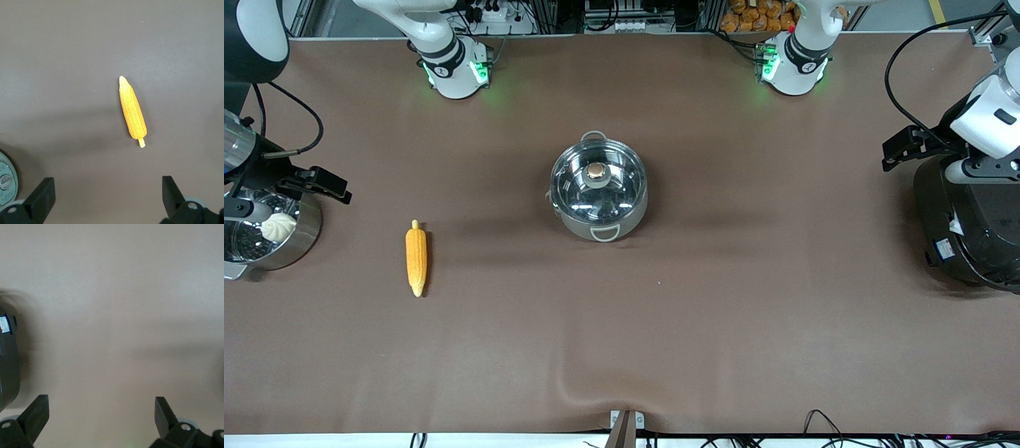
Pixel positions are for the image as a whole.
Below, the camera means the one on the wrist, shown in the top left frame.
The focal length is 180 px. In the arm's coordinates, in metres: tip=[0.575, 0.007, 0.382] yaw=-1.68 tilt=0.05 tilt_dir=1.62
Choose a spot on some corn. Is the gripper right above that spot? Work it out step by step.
Corn: at (132, 112)
Going straight down, the gripper lands at: (123, 116)
Error right in the image ≈ 0.027 m
Error up in the image ≈ 0.017 m
Image right, in the arm's axes = (cos(yaw), sin(yaw)) = (cos(-1.68), sin(-1.68)) = (-0.109, -0.994)
Image up, in the arm's axes = (-sin(yaw), cos(yaw)) = (0.994, -0.109)
Move = error right × image right + error up × image up = 0.027 × (-0.109, -0.994) + 0.017 × (0.994, -0.109) = (0.014, -0.029) m
New position = tip + move = (0.575, 0.007) + (0.014, -0.029) = (0.589, -0.022) m
Distance to move = √(0.014² + (-0.029)²) = 0.032 m
Lined up (within 0.02 m)? 0.032 ≥ 0.02, so no
